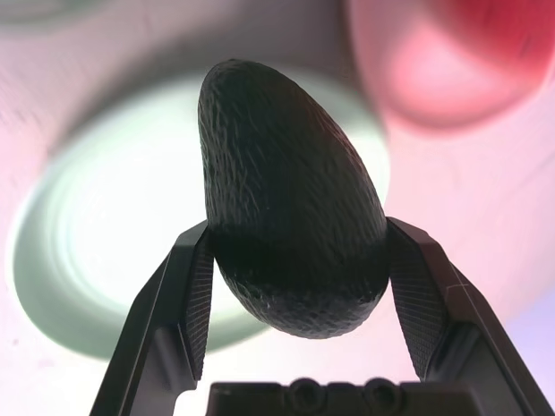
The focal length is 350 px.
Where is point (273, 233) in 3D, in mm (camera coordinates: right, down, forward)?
(-1, 7, 95)

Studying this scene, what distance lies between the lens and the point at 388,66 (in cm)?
17.4

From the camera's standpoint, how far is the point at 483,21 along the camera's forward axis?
0.18 metres

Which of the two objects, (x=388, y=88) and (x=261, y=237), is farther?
(x=388, y=88)

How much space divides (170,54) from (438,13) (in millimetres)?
125

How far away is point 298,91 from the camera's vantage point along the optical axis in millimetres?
103

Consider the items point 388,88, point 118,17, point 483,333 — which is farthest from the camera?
point 388,88

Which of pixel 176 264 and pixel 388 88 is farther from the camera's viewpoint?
pixel 388 88

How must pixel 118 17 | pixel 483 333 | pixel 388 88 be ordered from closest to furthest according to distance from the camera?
pixel 483 333
pixel 118 17
pixel 388 88

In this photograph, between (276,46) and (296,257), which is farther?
(276,46)

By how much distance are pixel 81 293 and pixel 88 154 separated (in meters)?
0.09

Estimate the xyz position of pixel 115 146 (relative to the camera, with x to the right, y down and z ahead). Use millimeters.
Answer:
(-69, -27, 149)

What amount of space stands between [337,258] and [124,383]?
2.25 inches

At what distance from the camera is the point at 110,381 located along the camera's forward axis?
2.64 inches

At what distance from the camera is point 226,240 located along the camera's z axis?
105mm

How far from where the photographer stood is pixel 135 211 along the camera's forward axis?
0.576ft

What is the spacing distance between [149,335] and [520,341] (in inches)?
29.40

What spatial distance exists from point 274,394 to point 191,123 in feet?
0.41

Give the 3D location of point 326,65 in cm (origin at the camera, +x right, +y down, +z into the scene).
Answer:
(2.3, -6.7, 16.5)

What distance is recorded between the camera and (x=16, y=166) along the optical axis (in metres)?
0.14

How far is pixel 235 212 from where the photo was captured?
0.10 meters

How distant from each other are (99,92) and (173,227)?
3.25 inches

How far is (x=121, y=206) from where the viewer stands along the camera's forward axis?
0.17m
